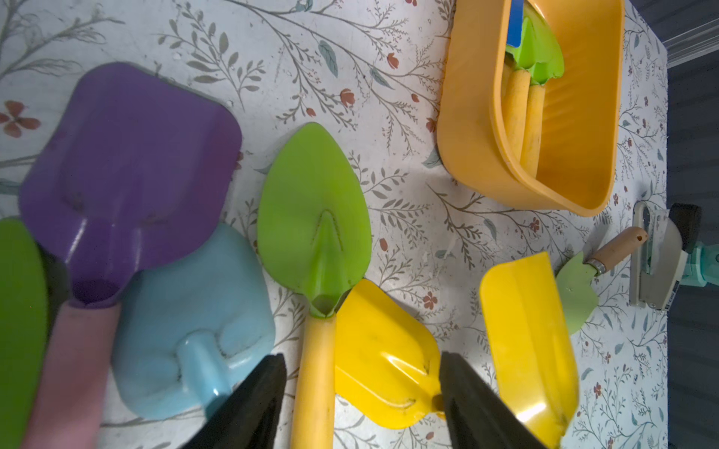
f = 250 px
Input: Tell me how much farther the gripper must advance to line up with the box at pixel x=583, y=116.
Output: 203 millimeters or so.
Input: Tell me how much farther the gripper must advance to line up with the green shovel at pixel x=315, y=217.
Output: 66 millimeters or so.
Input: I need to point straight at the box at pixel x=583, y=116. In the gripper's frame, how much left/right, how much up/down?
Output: Shift 221 millimeters right and 65 millimeters up.
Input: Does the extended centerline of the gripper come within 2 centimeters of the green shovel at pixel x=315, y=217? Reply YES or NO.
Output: NO
